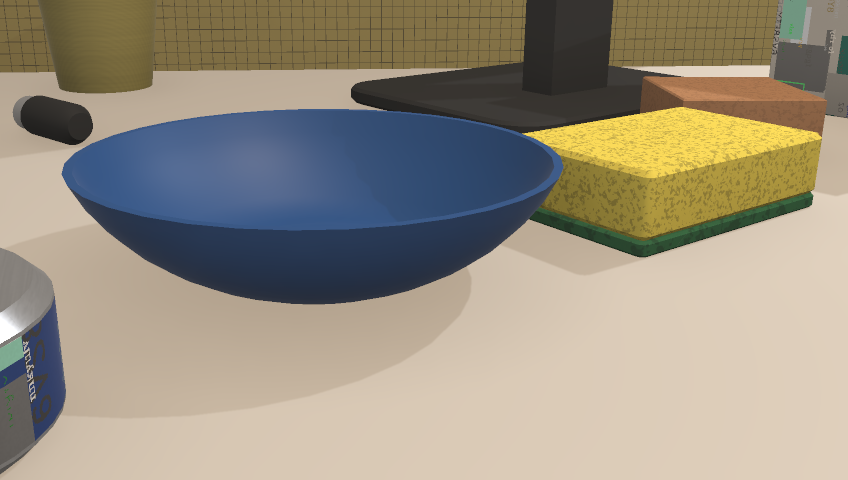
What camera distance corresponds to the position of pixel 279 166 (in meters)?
0.382

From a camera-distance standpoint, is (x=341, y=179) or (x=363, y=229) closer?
(x=363, y=229)

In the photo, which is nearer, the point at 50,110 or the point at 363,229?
the point at 363,229

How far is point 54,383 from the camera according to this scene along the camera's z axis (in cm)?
21.7

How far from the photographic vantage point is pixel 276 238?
245mm

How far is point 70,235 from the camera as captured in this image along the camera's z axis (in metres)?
0.356

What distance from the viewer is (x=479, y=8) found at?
40.47 inches

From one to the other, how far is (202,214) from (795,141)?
0.776 ft

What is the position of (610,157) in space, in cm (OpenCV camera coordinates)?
(6.9, -3.0, 35.1)

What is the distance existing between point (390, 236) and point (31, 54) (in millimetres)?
844

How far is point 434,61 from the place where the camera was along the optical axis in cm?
103.9

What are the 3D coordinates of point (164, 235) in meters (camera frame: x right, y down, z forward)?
(-0.069, -0.001, 0.254)

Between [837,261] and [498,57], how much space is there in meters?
0.741

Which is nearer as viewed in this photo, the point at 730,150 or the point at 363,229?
the point at 363,229

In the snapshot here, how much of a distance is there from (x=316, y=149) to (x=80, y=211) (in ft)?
0.323

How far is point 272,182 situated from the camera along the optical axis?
37.7 centimetres

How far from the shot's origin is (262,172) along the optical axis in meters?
0.378
